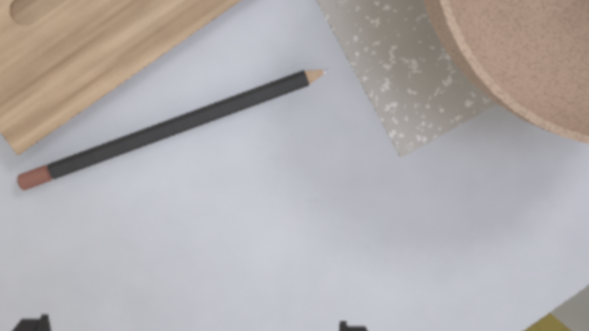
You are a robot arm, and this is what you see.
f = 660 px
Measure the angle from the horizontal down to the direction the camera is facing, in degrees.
75 deg
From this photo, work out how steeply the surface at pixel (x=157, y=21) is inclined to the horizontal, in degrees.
0 deg
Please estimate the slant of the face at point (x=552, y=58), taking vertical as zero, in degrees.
43 deg
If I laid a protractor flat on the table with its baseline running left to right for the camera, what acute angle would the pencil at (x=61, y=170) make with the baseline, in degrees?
19 deg
